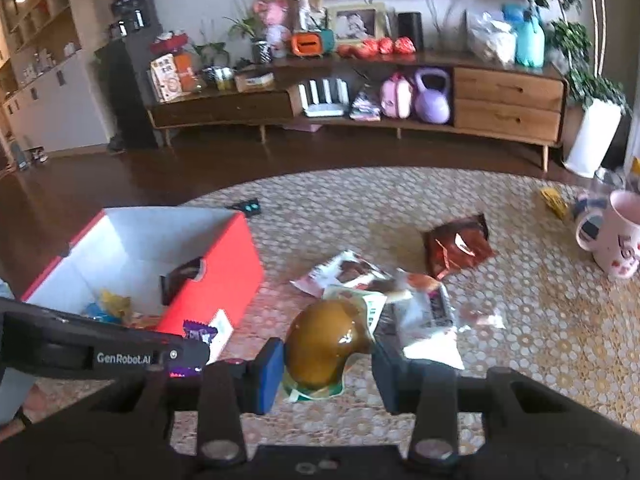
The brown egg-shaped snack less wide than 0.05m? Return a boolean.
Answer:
True
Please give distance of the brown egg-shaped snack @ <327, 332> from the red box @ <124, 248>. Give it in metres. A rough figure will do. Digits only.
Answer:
0.55
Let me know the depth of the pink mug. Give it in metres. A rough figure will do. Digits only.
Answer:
0.34
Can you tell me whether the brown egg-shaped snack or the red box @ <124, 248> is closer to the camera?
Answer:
brown egg-shaped snack
